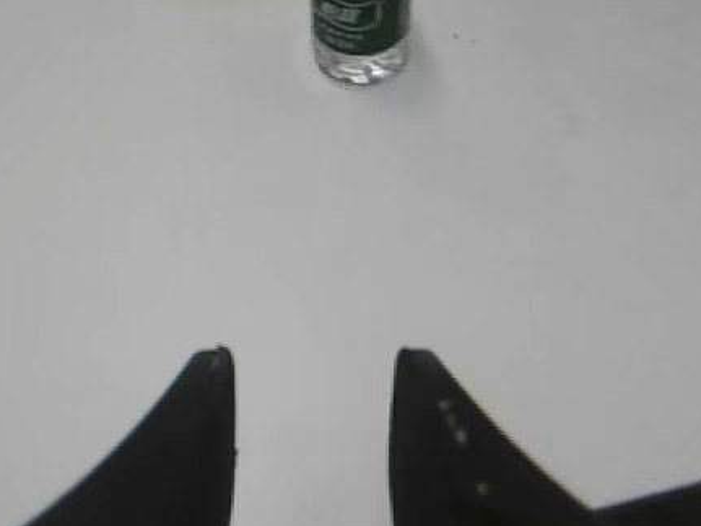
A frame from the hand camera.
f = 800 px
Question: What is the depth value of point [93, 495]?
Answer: Roughly 3.1 inches from the viewpoint.

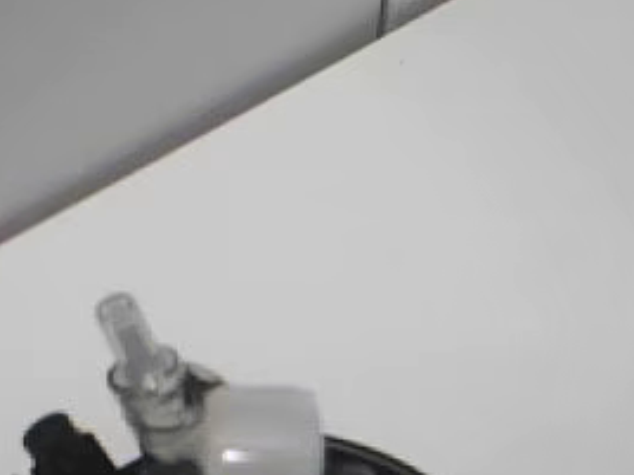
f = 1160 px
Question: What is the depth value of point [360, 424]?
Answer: Roughly 11.6 inches from the viewpoint.

